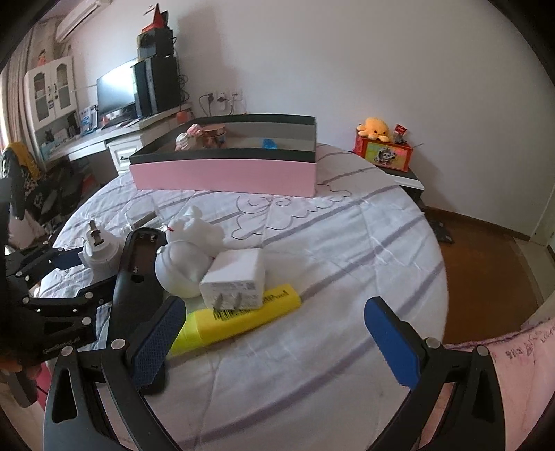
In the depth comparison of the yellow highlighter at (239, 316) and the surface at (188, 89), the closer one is the yellow highlighter at (239, 316).
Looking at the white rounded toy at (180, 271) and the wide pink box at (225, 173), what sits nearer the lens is the white rounded toy.
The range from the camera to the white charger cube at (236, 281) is 127 millimeters.
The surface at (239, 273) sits 135 millimeters from the camera.
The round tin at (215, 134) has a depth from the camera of 328 millimeters.
